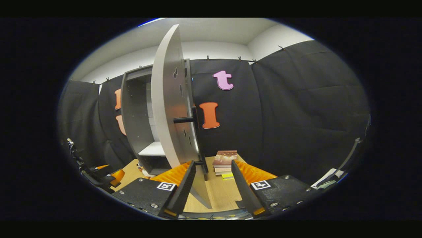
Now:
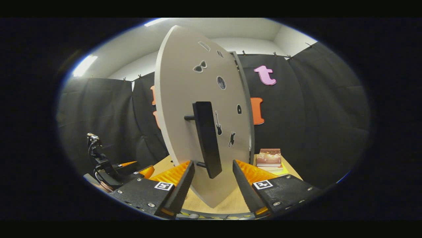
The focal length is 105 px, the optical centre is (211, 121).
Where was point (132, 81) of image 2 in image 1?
[99, 84]
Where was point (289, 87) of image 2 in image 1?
[246, 91]
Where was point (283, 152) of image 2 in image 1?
[240, 154]
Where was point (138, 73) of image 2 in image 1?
[106, 76]
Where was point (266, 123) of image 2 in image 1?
[222, 127]
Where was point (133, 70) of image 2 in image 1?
[103, 73]
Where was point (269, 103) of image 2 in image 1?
[225, 108]
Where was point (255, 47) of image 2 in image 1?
[222, 52]
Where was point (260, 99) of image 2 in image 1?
[215, 104]
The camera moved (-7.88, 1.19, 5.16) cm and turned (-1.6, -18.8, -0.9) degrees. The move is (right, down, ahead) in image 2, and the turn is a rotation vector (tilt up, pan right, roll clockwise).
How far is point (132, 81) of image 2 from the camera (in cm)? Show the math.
Same point in image 1: (99, 84)
Lens distortion: too large to triangulate
Estimated depth: about 86.8 cm
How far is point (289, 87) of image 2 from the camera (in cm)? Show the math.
Same point in image 1: (246, 91)
Lens distortion: too large to triangulate
Estimated depth: about 66.4 cm
